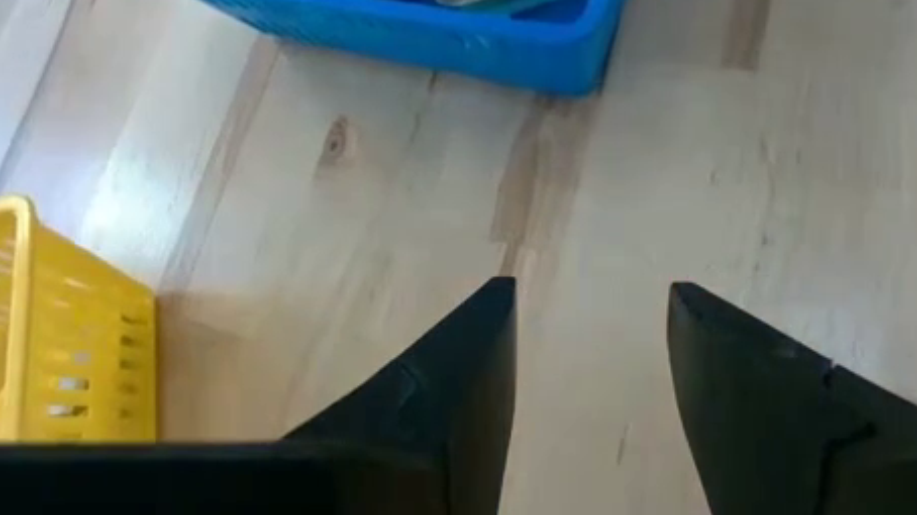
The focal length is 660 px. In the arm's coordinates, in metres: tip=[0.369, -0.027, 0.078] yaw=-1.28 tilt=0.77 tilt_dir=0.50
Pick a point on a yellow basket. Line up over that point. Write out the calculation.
Yellow basket: pixel (17, 320)
Where the gripper would land: (627, 371)
Error right in the picture ≈ -0.147 m
Error up in the picture ≈ 0.008 m
Picture right, in the arm's axes = (cos(yaw), sin(yaw)) = (cos(-1.28), sin(-1.28)) = (0.287, -0.958)
Picture up, in the arm's axes = (-sin(yaw), cos(yaw)) = (0.958, 0.287)
Move = error right · picture right + error up · picture up = -0.147 · (0.287, -0.958) + 0.008 · (0.958, 0.287) = (-0.035, 0.143) m
New position = tip + move = (0.369, -0.027) + (-0.035, 0.143) = (0.334, 0.116) m
Length of the move = √((-0.035)² + 0.143²) = 0.147 m
Lined up already (within 0.02 m)? 0.147 ≥ 0.02, so no
